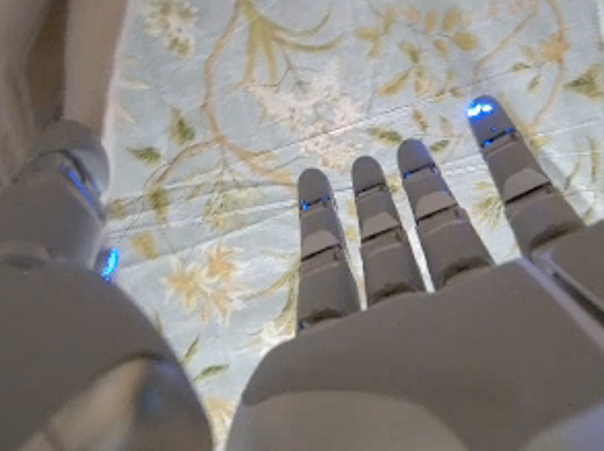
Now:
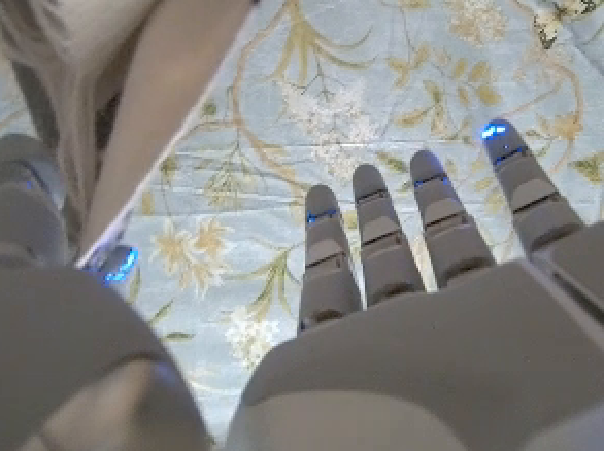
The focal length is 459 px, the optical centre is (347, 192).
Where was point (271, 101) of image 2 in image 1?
[247, 108]
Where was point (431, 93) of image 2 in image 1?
[408, 54]
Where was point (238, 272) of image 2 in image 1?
[256, 290]
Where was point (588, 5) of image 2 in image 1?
out of view
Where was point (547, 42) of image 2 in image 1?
out of view
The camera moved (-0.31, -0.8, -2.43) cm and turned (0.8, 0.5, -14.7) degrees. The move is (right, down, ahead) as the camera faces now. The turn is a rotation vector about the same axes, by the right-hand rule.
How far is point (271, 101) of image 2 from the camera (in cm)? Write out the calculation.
Same point in image 1: (247, 108)
Lens distortion: small, but non-square pixels can throw off triangulation
Depth ≈ 59.2 cm
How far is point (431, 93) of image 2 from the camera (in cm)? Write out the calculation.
Same point in image 1: (408, 54)
Lens distortion: small, but non-square pixels can throw off triangulation
Depth ≈ 62.6 cm
